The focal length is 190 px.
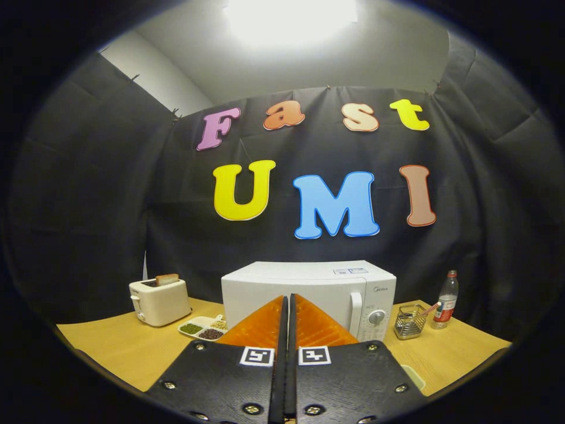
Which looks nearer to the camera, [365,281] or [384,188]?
[365,281]

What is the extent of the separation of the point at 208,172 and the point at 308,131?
54.6 centimetres

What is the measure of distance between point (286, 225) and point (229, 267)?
12.85 inches

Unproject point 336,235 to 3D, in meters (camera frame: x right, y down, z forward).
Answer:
(0.210, 0.102, 0.719)

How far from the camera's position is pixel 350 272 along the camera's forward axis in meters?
0.439

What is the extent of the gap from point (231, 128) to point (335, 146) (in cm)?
58.6

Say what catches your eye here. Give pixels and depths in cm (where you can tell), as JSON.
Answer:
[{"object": "plastic bottle", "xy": [446, 300]}, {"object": "wooden table", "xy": [133, 347]}, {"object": "cream toaster", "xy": [159, 301], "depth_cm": 45.4}, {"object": "white microwave", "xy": [315, 288], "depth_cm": 36.4}, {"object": "wire basket", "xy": [409, 323]}]

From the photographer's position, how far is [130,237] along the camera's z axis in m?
0.777

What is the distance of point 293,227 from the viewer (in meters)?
0.766

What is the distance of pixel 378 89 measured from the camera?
832 millimetres

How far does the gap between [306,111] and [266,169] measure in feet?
1.436

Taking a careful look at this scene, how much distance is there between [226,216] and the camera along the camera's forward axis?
835mm

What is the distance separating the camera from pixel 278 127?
900 millimetres

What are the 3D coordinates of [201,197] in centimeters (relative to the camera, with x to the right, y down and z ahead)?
(-39.5, -8.3, 88.3)

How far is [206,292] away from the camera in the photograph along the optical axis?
0.779 metres

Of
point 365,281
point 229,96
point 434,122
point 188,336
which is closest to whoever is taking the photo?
point 365,281

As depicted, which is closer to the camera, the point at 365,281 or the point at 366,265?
the point at 365,281

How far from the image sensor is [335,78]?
1531mm
